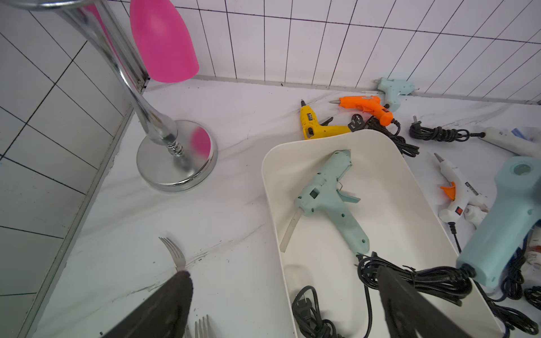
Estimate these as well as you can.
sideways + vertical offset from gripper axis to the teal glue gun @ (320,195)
Shift 7.6 centimetres right and 10.6 centimetres down.

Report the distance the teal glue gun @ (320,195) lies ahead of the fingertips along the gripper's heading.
Roughly 22.2 centimetres ahead of the tips.

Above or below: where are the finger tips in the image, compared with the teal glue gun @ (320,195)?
In the image, the finger tips are below the teal glue gun @ (320,195).

